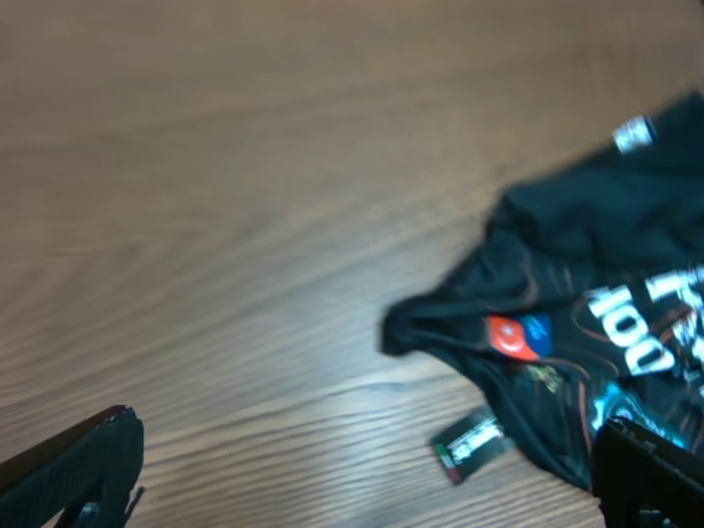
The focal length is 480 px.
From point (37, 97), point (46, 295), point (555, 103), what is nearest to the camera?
point (46, 295)

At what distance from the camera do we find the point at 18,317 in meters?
0.29

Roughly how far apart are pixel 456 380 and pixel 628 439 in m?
0.21

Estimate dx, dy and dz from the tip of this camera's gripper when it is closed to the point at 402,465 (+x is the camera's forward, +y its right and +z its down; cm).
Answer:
(17.8, 2.6, 8.2)

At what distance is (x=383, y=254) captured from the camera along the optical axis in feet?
1.05

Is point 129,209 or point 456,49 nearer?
point 129,209

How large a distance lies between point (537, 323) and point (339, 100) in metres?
0.21

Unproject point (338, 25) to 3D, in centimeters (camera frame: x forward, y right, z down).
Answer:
(38.8, -1.1, -19.4)

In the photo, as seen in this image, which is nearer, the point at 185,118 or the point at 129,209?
the point at 129,209

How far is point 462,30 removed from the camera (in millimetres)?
397

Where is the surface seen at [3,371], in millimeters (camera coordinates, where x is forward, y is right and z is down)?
(276, -197, 61)

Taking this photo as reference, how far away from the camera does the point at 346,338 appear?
297 millimetres

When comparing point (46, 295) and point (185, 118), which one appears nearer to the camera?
point (46, 295)

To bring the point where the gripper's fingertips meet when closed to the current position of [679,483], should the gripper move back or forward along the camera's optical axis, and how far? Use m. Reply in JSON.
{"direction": "back", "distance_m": 0.027}

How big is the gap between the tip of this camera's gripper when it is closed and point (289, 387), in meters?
0.20

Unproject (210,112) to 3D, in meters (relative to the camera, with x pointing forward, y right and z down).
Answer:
(0.349, -0.102, -0.110)

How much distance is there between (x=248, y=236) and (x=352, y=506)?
0.575 feet

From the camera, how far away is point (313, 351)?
292 mm

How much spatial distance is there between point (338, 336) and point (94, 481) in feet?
0.72

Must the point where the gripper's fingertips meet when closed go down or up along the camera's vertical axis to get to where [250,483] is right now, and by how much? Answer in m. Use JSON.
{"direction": "down", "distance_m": 0.087}

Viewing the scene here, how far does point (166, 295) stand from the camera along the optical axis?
29.9cm

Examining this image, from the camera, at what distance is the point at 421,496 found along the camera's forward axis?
0.877 feet

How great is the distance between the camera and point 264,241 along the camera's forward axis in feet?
1.04

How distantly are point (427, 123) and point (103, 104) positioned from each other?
0.23 meters

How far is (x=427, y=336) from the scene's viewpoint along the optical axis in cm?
29.7

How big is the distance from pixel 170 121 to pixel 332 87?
0.395 feet

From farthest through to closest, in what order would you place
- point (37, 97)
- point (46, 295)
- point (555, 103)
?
point (555, 103)
point (37, 97)
point (46, 295)
